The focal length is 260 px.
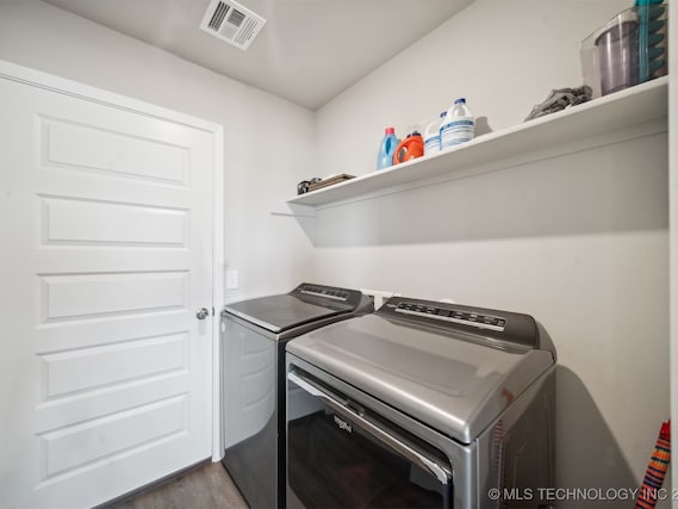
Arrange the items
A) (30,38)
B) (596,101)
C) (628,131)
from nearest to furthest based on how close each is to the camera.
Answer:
(596,101)
(628,131)
(30,38)

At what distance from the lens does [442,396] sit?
68 cm

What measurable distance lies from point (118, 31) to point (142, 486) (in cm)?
258

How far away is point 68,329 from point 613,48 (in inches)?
96.2

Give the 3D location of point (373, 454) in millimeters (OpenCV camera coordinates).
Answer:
(98, 599, 792)

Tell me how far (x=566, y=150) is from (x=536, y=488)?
1.22m

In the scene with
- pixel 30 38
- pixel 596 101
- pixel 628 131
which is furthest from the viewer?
pixel 30 38

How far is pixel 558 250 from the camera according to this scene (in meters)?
1.11

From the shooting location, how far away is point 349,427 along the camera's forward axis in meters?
0.85

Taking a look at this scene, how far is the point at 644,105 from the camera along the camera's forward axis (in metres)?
0.83

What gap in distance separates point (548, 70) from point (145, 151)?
2025 millimetres

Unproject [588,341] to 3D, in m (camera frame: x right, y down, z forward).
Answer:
(0.93, 0.33, 1.05)

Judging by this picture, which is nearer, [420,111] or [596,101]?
[596,101]

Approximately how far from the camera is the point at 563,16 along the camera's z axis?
1.08m

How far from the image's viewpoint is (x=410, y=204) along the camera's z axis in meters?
1.59

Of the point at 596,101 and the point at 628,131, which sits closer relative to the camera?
the point at 596,101

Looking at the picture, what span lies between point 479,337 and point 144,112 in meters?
2.10

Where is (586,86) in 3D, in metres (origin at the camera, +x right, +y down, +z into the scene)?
(0.83, -0.57, 0.94)

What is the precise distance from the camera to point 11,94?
1117 mm

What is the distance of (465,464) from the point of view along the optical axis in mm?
601

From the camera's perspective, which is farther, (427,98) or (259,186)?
(259,186)

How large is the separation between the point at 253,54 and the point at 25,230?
1.54 m

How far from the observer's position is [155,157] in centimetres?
150
